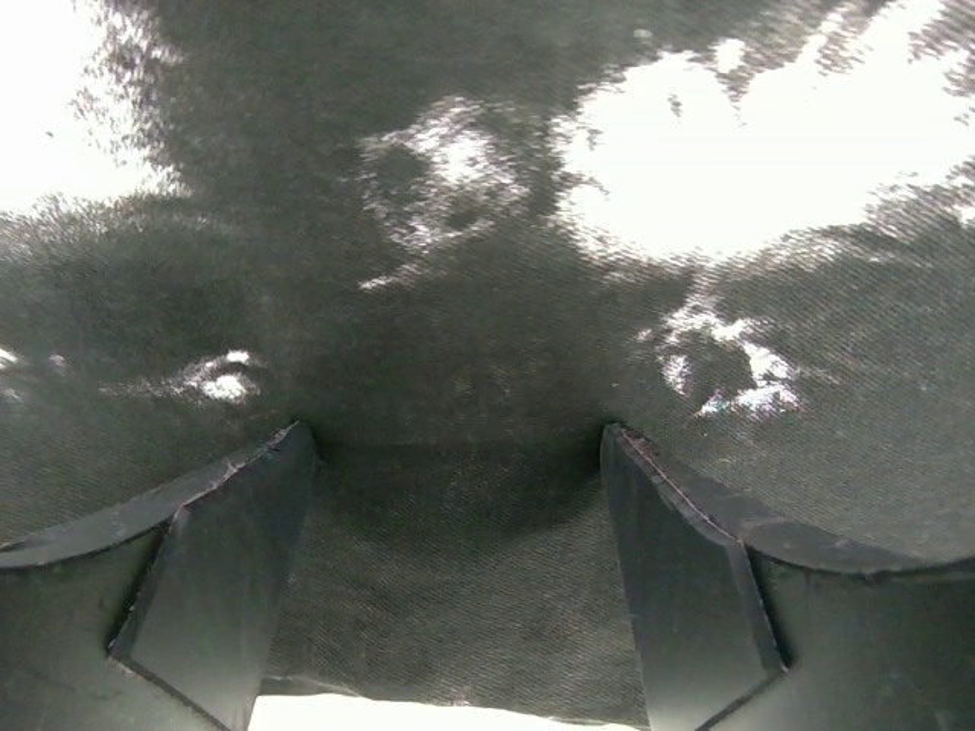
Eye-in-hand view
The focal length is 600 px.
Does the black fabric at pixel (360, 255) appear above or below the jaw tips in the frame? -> above
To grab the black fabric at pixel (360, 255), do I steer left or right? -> left
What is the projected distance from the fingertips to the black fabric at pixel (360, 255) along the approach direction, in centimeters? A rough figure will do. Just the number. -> 2
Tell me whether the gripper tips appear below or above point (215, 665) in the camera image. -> above
